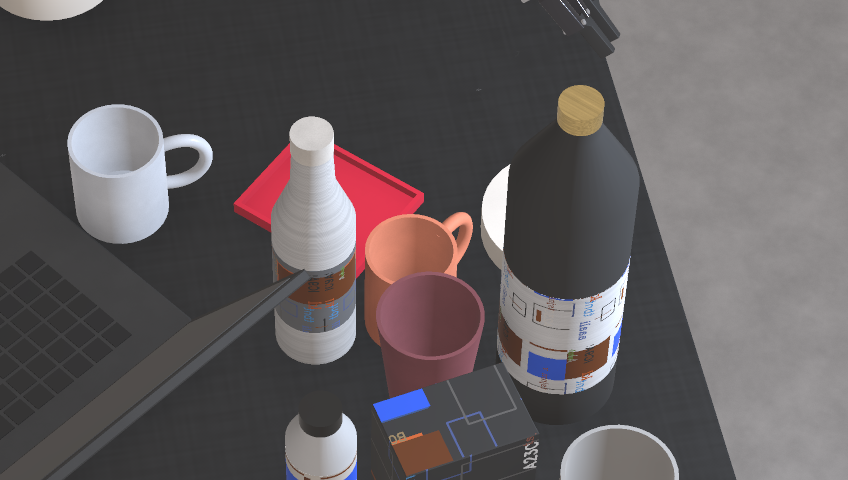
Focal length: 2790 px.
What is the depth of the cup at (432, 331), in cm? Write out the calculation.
Real span ≈ 8.0 cm
Edges: (423, 272), (441, 381)
Span in pixels = √((441 − 423)² + (381 − 272)²) = 110 px
Depth = focal length × real span ÷ span in pixels = 2790 × 8.0 ÷ 110 = 202.9 cm
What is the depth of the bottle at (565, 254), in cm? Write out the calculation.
Real span ≈ 8.7 cm
Edges: (503, 250), (629, 259)
Span in pixels = √((629 − 503)² + (259 − 250)²) = 126 px
Depth = focal length × real span ÷ span in pixels = 2790 × 8.7 ÷ 126 = 192.6 cm
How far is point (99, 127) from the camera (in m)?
2.111
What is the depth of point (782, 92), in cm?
345.8
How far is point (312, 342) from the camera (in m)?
2.034
